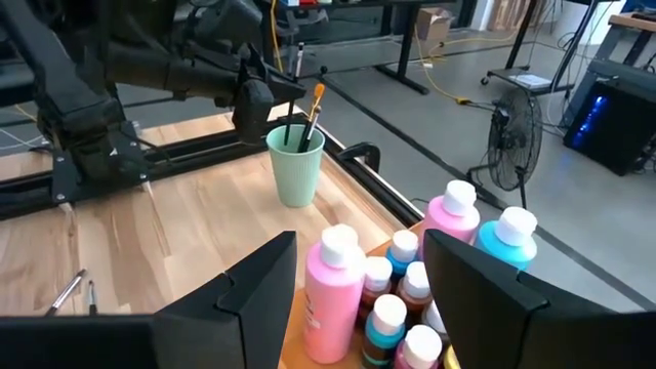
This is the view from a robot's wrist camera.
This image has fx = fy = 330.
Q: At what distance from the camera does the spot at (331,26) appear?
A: approx. 3.86 m
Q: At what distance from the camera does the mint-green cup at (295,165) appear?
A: approx. 0.46 m
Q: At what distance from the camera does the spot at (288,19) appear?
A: approx. 2.85 m
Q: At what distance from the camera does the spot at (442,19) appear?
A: approx. 4.31 m
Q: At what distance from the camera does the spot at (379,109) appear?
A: approx. 2.76 m
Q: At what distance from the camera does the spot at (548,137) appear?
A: approx. 2.55 m
